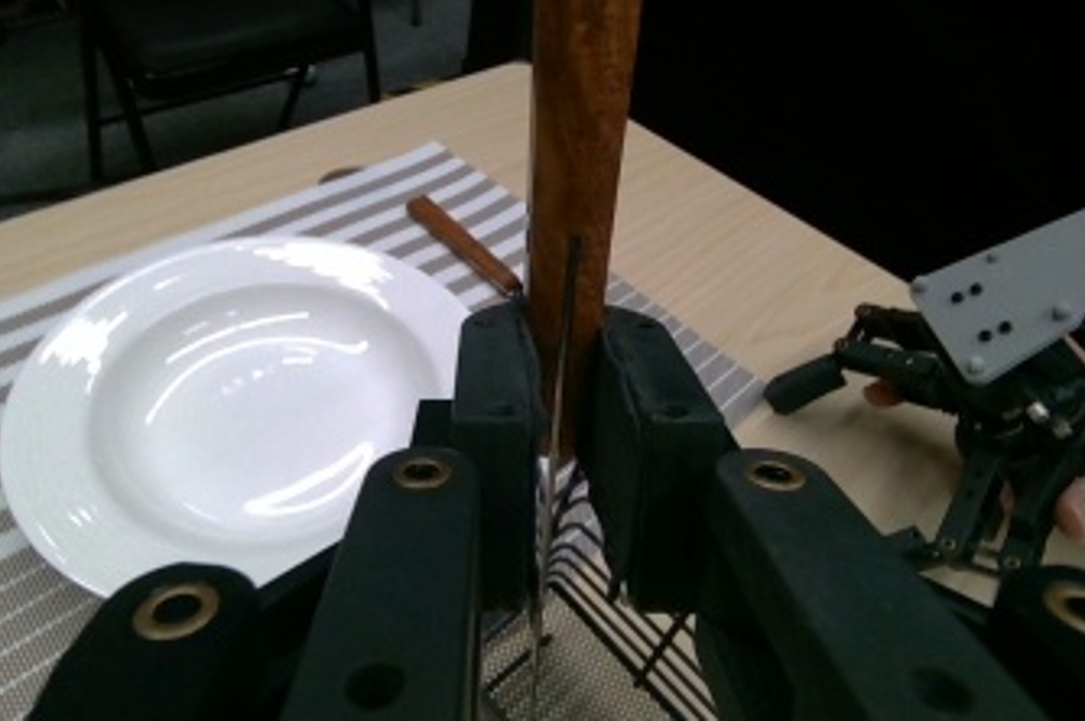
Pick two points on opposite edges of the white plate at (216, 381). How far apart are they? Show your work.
Real size ≈ 19.8 cm
Opposite edges: (80, 583), (338, 245)
Apparent size = √((338 − 80)² + (583 − 245)²) = 425 px
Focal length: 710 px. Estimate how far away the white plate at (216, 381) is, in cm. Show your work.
Depth = focal length × real size ÷ apparent size = 710 × 19.8 ÷ 425 = 33.1 cm
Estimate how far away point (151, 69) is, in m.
0.983
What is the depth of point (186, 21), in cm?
104.1
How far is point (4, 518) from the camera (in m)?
0.292
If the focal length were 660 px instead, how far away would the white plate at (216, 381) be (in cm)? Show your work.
Depth = focal length × real size ÷ apparent size = 660 × 19.8 ÷ 425 = 30.7 cm
